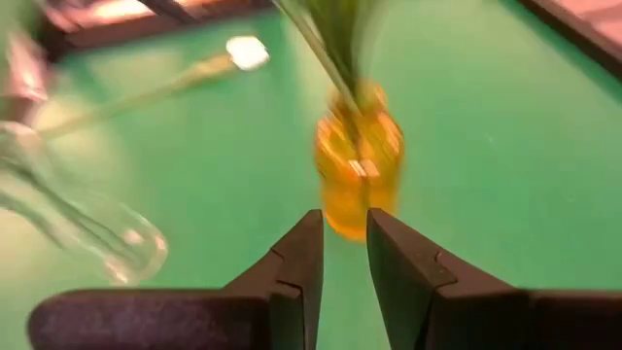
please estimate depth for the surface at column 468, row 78 Its depth is about 36.5 cm.
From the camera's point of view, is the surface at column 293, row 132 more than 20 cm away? Yep.
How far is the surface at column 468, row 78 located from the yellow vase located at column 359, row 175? About 25.4 cm apart.
